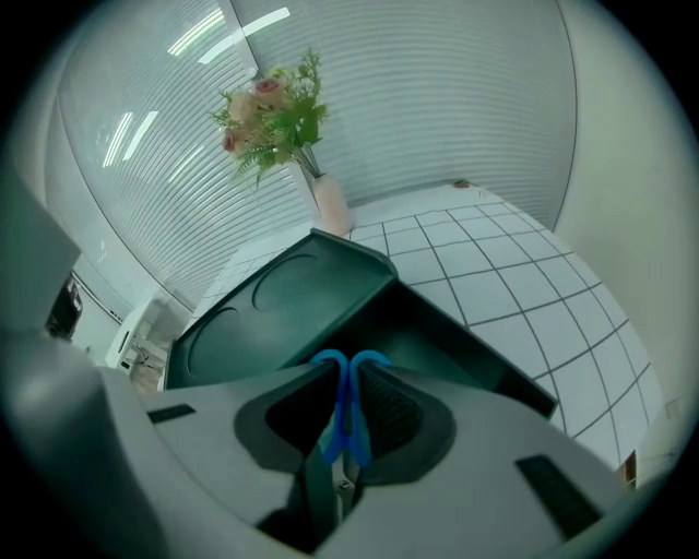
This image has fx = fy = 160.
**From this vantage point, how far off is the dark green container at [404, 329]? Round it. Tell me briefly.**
Roughly 16 cm.

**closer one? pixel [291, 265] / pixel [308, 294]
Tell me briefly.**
Should be pixel [308, 294].

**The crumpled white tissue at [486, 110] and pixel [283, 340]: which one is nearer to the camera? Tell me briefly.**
I can't answer that: there isn't a crumpled white tissue in the photo.

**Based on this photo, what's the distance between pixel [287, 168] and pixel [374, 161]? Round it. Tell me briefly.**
That's roughly 25 cm.

